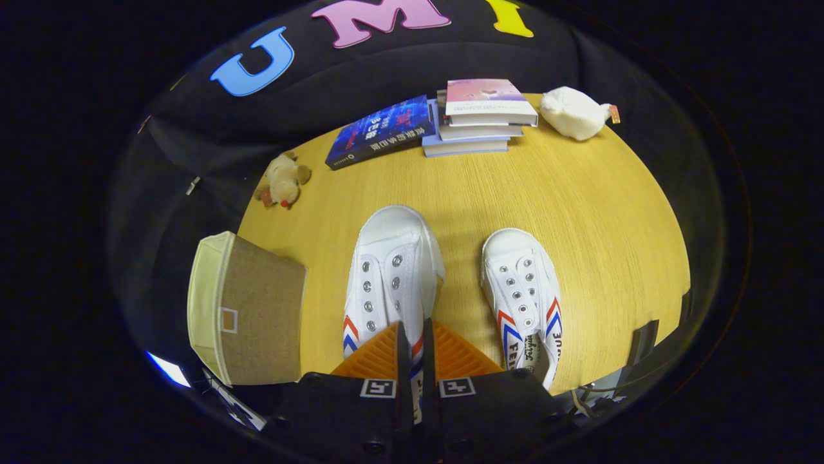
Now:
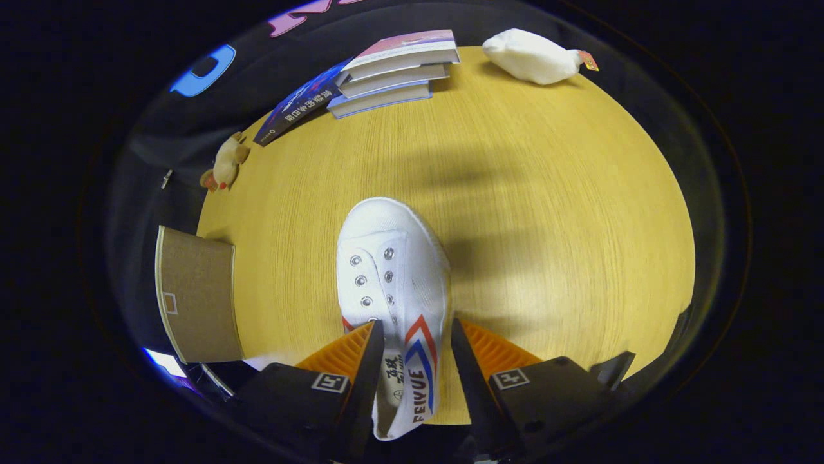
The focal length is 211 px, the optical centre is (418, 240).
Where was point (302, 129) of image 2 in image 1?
[385, 160]
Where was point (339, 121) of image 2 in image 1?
[430, 159]
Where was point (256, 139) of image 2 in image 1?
[328, 161]
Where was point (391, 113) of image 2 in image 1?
[480, 161]
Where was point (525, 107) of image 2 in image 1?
[572, 163]
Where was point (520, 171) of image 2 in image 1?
[578, 211]
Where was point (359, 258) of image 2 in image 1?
[511, 266]
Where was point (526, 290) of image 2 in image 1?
[591, 283]
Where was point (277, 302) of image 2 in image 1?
hidden
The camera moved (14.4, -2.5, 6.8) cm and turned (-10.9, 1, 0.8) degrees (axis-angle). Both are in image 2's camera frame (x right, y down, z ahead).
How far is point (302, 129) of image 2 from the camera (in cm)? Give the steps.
Same point in image 1: (385, 160)
Lens distortion: too large to triangulate
Depth by eye ≈ 31.2 cm
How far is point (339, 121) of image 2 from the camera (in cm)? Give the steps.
Same point in image 1: (430, 159)
Lens distortion: too large to triangulate
Depth by eye ≈ 27.8 cm
